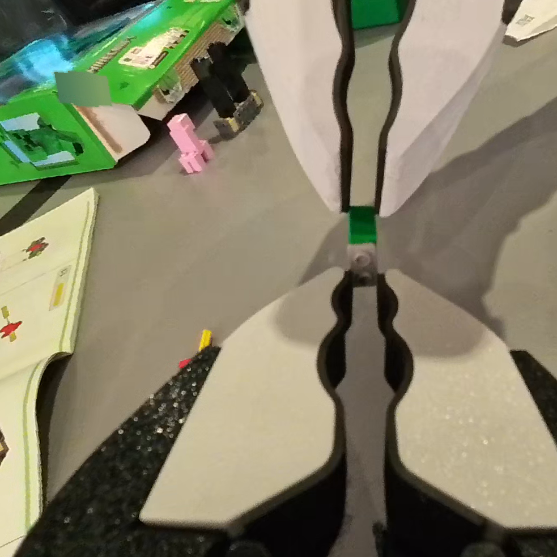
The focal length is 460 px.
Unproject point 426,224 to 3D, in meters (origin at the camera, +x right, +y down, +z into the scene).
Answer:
(0.085, -0.029, 0.242)

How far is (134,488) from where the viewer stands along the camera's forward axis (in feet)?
0.233

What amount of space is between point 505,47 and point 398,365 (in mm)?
347

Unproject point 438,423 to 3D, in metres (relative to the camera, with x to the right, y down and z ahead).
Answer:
(0.028, 0.025, 0.073)

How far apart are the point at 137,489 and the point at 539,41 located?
395 mm

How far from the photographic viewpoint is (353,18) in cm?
47.2

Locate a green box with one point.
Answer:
(52,115)

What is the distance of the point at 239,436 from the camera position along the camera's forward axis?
0.077m

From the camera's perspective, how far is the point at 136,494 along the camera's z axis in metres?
0.070

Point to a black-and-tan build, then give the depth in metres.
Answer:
[229, 92], 0.421 metres

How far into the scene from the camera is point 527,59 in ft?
1.029

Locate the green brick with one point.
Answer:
(361,225)

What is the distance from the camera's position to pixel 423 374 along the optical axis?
0.084 meters

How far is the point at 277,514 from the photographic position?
6.5 centimetres

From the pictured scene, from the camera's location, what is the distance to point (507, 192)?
0.231m
